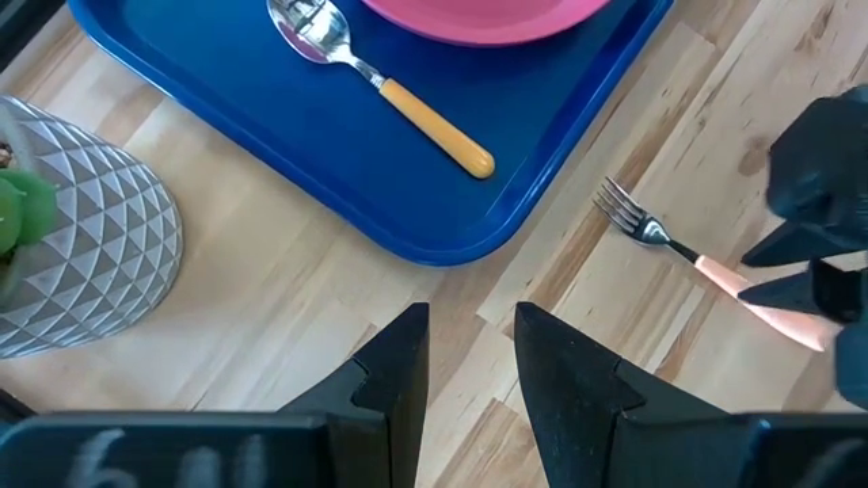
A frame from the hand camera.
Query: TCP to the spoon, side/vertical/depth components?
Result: 9.6cm left; 9.7cm up; 23.6cm forward
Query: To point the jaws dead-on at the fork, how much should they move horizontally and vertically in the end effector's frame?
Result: 26.8cm right; 11.4cm down
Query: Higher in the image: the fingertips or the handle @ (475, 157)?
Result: the handle @ (475, 157)
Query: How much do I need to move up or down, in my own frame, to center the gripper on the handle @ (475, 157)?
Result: 1.0cm up
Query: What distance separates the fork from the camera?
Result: 33.1cm
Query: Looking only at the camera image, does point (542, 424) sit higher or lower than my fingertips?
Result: lower
